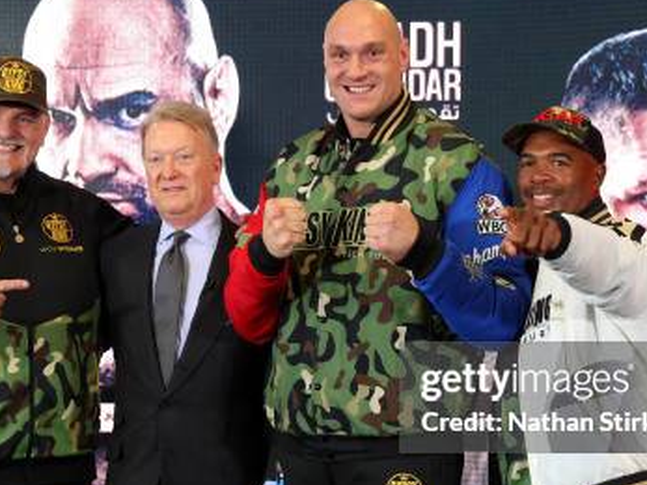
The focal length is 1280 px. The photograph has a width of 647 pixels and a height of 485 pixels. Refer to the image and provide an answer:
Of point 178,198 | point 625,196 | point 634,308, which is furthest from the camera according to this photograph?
point 625,196

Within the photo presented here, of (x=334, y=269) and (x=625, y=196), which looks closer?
(x=334, y=269)

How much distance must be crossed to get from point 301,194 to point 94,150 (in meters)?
1.26

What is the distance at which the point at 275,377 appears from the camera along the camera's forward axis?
247 cm

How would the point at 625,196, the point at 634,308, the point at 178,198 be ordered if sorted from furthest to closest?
1. the point at 625,196
2. the point at 178,198
3. the point at 634,308

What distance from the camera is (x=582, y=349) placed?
226cm

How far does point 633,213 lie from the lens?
11.5 ft

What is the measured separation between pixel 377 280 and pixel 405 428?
0.28 meters

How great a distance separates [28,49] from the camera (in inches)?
142

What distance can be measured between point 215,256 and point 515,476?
2.53 ft

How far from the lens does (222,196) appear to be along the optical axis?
11.7 ft

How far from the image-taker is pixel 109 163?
142 inches

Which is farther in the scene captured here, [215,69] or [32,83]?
[215,69]

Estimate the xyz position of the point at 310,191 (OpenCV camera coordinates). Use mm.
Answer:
(-26, -100, 2489)

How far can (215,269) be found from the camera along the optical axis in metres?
2.63

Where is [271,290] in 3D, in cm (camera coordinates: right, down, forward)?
(-10, 9, 241)

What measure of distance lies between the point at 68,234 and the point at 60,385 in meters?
0.33

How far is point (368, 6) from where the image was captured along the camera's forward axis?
2467 millimetres

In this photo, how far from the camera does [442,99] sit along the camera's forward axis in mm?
3532

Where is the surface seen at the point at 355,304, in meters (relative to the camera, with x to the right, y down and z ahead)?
(0.06, 0.12, 2.40)

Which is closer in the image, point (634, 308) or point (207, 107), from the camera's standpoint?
point (634, 308)

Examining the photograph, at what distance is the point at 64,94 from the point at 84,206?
0.87 meters

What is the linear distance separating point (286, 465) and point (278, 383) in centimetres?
16
